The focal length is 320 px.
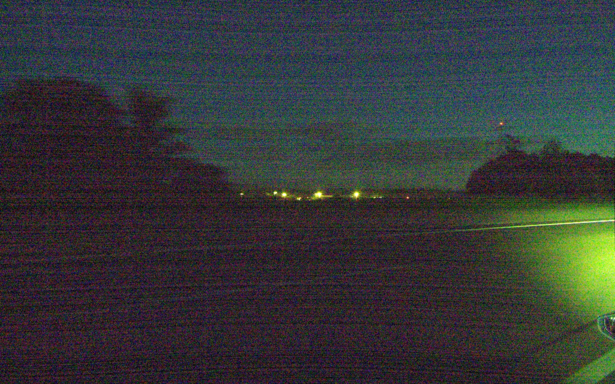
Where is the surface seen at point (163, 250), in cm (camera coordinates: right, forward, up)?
(-352, 758, -129)

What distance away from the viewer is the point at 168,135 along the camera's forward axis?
49.2 meters

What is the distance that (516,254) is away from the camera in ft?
26.5

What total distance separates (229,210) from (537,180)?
72.3 m

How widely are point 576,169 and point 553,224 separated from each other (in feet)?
239

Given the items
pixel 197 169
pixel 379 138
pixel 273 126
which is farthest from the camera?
pixel 197 169

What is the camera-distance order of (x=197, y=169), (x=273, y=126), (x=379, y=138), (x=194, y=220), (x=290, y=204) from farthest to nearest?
(x=197, y=169), (x=379, y=138), (x=273, y=126), (x=290, y=204), (x=194, y=220)

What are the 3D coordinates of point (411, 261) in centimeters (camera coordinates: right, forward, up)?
(228, 709, -146)

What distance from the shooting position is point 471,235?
463 inches

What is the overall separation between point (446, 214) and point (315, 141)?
22.2m

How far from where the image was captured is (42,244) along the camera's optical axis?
7.22m

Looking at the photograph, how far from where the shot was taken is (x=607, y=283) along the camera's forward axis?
18.4 ft

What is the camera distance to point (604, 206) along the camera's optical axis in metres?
24.2

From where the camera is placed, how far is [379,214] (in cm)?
1262

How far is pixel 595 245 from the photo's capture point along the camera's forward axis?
9.85 metres

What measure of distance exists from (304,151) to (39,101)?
40008mm

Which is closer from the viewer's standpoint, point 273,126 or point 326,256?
point 326,256

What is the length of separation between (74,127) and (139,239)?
51.8 metres

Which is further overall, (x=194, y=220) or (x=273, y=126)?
(x=273, y=126)

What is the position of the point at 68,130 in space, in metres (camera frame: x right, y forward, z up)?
(-32.57, 42.54, 8.33)

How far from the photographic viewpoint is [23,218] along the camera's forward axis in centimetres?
714

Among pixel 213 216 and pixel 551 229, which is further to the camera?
pixel 551 229

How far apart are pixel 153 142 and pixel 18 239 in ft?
144
